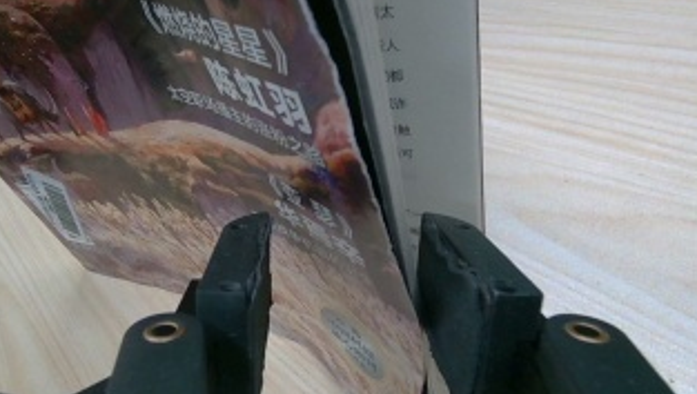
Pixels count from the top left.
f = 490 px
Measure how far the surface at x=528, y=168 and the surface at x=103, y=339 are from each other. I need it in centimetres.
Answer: ~19.3 centimetres
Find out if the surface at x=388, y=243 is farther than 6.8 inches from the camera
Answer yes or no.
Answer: No
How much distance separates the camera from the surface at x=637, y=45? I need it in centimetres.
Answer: ~25.1 centimetres
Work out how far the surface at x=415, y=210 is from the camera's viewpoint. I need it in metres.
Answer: ~0.092 metres
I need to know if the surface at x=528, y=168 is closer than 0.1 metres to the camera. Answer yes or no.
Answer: No
